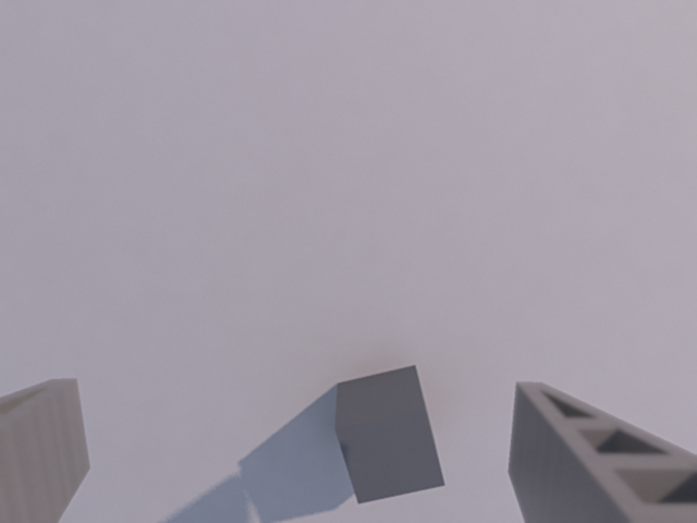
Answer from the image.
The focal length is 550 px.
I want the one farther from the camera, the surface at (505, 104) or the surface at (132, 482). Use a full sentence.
In terms of distance to the camera, between the surface at (505, 104) and the surface at (132, 482) the larger belongs to the surface at (132, 482).
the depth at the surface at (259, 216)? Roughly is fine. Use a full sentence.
In camera coordinates, the surface at (259, 216) has a depth of 126 mm.
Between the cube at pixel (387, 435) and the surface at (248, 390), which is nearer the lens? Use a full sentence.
Out of the surface at (248, 390) and the cube at pixel (387, 435), closest to the camera is the cube at pixel (387, 435).
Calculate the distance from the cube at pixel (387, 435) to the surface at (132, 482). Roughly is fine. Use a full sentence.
A string stretched from the cube at pixel (387, 435) to the surface at (132, 482) would measure 76 mm.
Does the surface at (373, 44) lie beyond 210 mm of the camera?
no
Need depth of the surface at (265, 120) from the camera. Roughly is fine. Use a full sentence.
Relative to the camera, the surface at (265, 120) sits at a depth of 120 mm.
